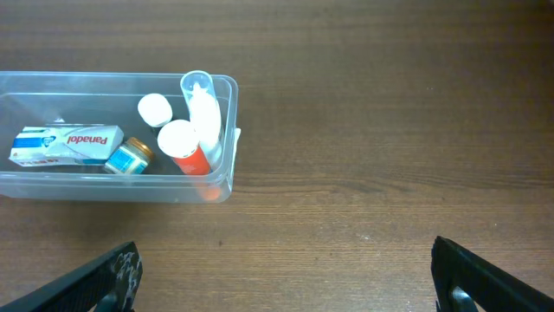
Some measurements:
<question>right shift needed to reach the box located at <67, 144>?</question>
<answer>no</answer>
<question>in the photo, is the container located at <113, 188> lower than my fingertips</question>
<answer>no</answer>
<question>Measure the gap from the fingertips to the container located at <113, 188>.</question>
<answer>275 millimeters</answer>
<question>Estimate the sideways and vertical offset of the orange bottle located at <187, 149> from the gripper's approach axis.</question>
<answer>left 75 millimeters, then down 23 millimeters</answer>
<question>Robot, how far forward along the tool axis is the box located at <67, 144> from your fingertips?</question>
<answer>256 millimeters</answer>
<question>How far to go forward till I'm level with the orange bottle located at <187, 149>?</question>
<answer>146 millimeters</answer>
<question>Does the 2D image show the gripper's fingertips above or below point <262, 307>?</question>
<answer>above</answer>
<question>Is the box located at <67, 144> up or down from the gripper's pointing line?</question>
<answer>down</answer>
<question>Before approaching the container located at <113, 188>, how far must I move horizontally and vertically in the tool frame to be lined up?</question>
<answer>left 178 millimeters, then down 89 millimeters</answer>
